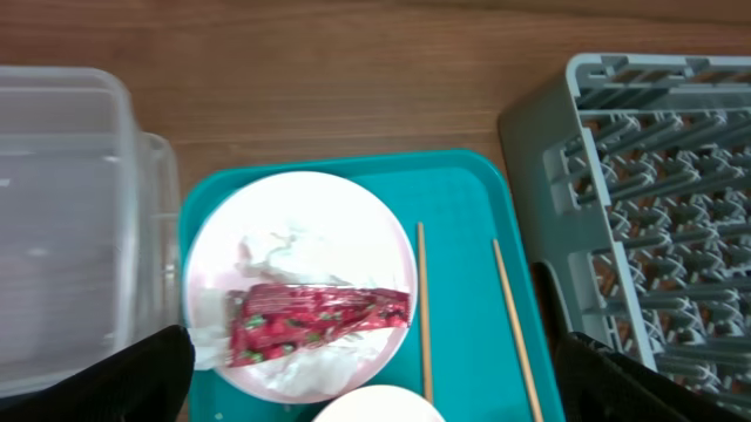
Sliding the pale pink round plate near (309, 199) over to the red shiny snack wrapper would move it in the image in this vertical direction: down.
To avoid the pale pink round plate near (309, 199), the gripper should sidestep right.
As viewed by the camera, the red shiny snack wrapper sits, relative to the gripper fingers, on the left.
